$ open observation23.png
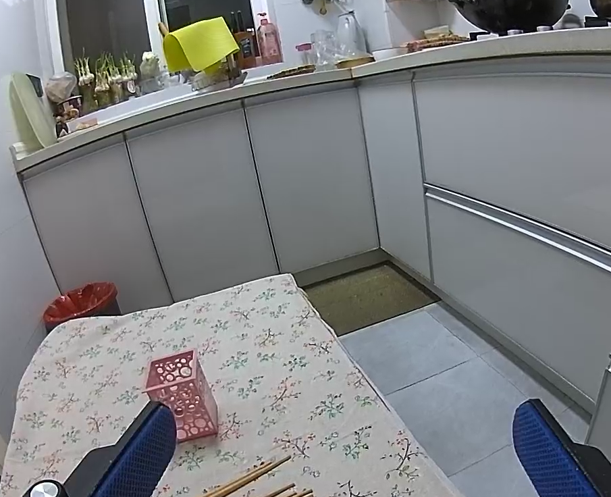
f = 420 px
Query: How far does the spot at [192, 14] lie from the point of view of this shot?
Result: 1.8m
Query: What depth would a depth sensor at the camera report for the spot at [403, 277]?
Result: 1.5m
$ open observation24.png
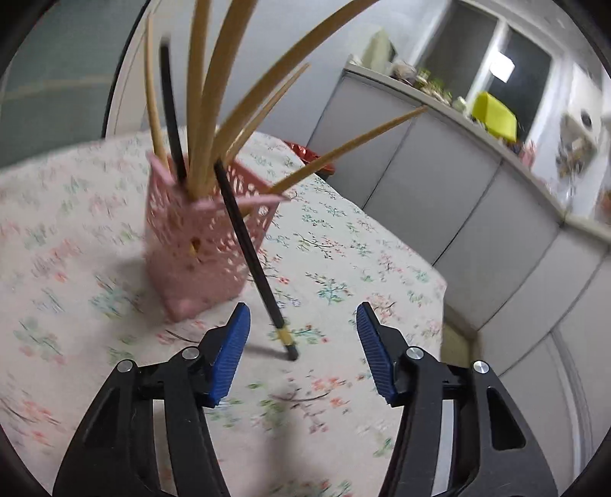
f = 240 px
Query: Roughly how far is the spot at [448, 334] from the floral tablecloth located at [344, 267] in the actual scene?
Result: 0.9m
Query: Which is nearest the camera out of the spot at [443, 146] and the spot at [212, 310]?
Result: the spot at [212, 310]
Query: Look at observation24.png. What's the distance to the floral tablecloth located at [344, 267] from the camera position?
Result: 0.3m
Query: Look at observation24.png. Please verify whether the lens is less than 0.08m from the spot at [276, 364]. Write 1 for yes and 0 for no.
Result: 0
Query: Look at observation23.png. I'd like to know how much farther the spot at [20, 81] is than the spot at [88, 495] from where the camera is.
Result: 1.1m
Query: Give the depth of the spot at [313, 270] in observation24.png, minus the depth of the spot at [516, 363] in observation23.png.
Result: -0.7m
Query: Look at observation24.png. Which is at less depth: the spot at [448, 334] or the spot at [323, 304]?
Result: the spot at [323, 304]
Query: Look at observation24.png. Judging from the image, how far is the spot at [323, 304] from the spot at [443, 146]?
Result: 0.9m
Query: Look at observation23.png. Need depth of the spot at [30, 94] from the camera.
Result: 1.2m
